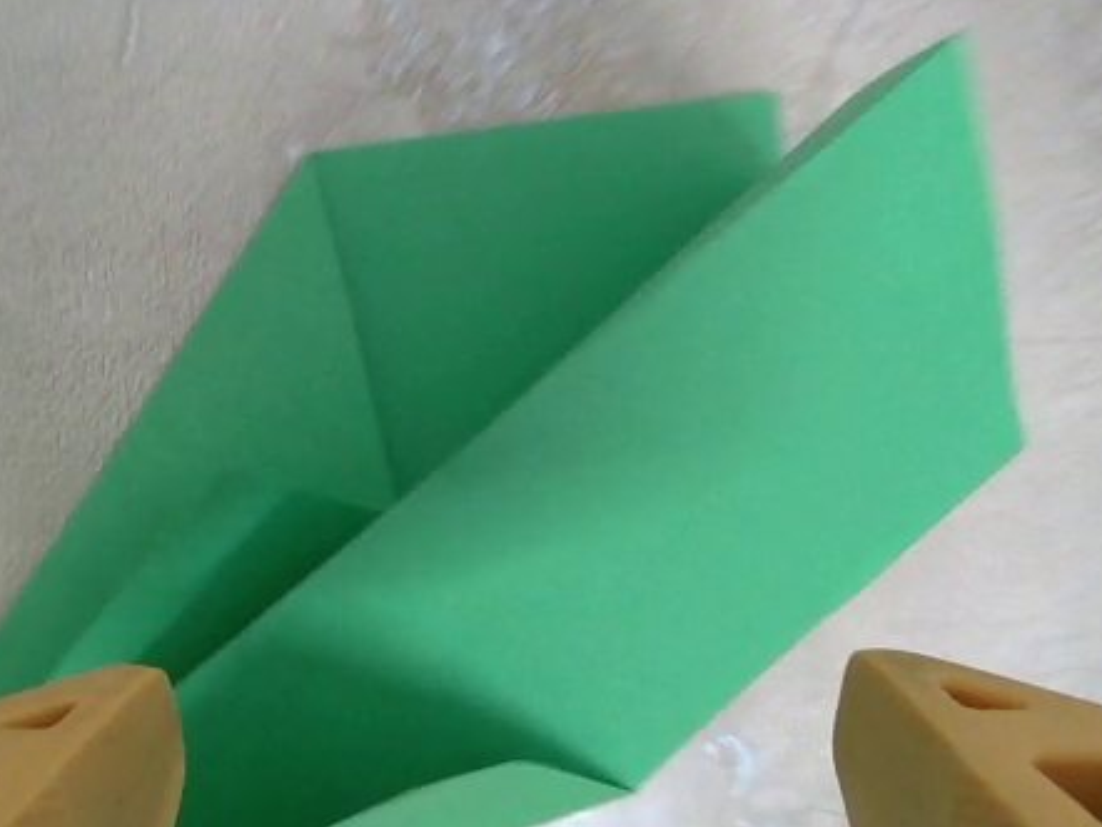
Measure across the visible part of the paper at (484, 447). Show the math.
Actual size ≈ 11.7 cm
Endpoints: (381, 147), (605, 795)
Apparent size = √((605 - 381)² + (795 - 147)²) = 686 px
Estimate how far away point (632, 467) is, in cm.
14.2
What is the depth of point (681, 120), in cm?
18.4
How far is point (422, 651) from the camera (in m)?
0.137
